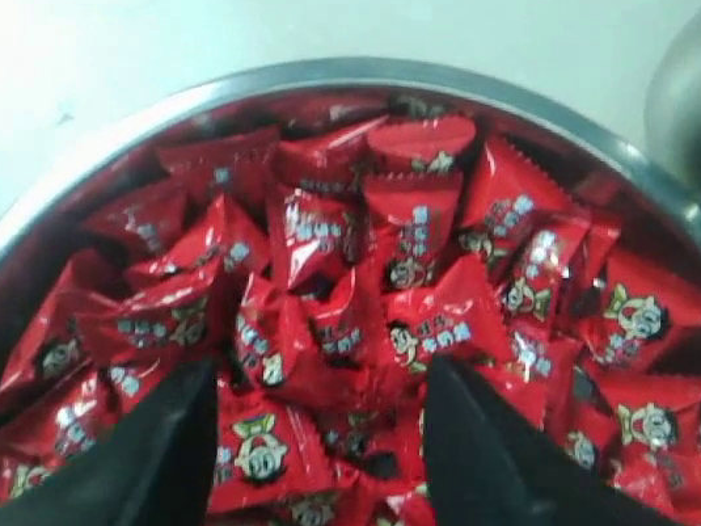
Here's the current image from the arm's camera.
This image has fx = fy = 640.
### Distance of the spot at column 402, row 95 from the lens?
Roughly 18.1 cm.

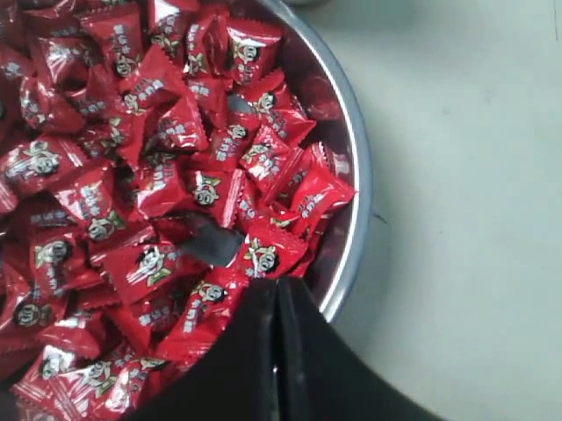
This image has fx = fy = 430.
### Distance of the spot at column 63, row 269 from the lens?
Roughly 18.5 cm.

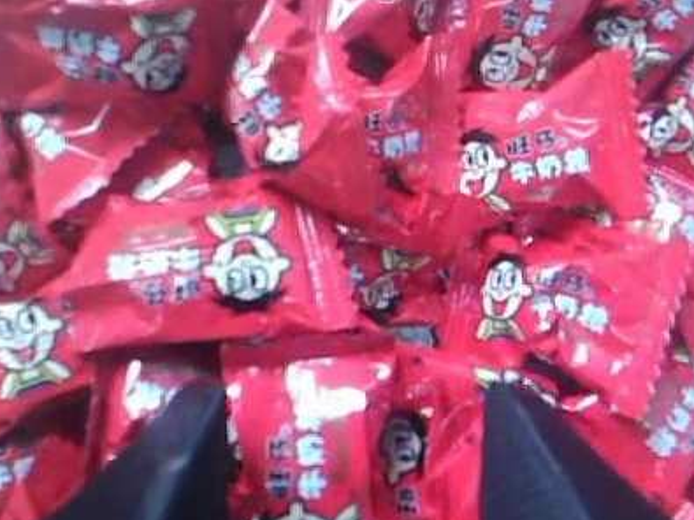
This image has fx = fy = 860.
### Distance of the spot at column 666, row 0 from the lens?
Roughly 15.4 cm.

